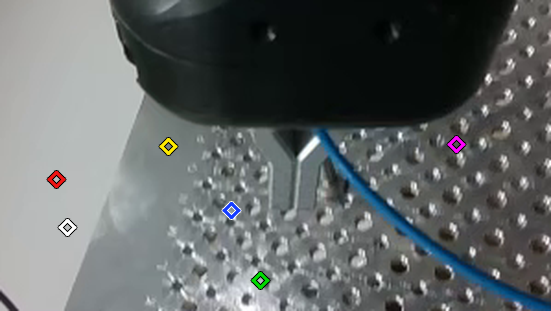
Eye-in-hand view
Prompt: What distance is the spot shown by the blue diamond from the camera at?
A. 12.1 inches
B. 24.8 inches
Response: A

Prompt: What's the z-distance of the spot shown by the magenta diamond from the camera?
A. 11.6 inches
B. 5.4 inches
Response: A

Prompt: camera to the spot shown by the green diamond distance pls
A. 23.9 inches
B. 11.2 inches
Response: B

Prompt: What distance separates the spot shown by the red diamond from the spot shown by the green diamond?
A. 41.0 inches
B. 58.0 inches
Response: A

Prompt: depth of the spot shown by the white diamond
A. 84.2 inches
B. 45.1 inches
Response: B

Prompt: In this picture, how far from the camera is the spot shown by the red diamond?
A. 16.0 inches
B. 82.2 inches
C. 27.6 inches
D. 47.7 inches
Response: D

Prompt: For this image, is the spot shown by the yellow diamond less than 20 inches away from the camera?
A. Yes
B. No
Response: A

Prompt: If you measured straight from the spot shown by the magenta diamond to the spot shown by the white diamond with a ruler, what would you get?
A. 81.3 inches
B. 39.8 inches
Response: B

